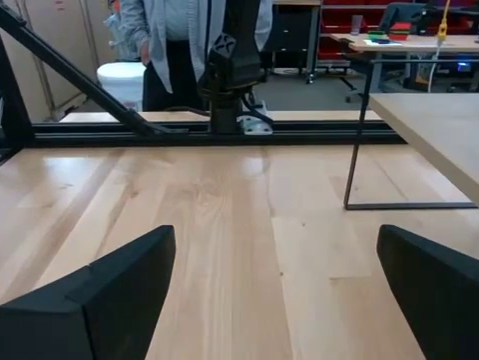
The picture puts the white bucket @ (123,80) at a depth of 2.06 metres.
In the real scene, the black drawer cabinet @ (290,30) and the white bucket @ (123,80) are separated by 2.24 metres, point to point.
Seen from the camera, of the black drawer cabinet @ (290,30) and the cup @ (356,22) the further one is the black drawer cabinet.
